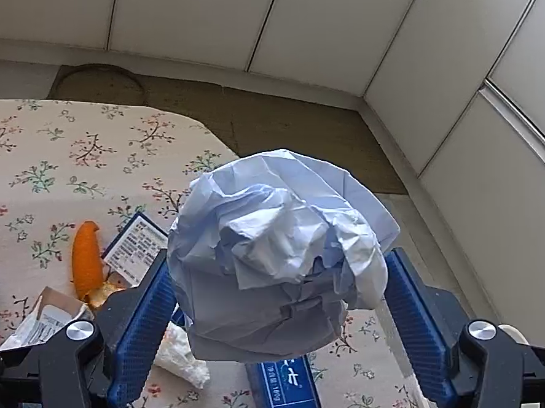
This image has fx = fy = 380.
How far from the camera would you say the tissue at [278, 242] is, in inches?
~3.3 in
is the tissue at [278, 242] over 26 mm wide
Yes
